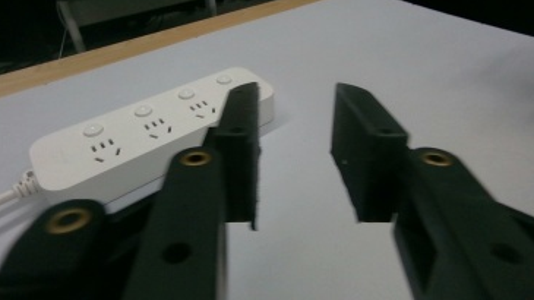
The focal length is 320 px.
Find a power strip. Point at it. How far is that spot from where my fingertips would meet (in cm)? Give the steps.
Where the fingertips would meet: pixel (287, 110), depth ≈ 10.8 cm
Power strip: pixel (106, 155), depth ≈ 23.5 cm
Forward = object depth - fingertip depth = 23.5 - 10.8 = 12.7 cm
Right of the fingertips ≈ -12.9 cm
Down from the fingertips ≈ 2.8 cm
Total distance = sqrt(forward^2 + right^2 + down^2) = sqrt(12.7^2 + (-12.9)^2 + 2.8^2) = 18.3 cm
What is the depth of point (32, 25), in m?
1.411
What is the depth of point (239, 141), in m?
0.083
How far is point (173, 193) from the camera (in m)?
0.065
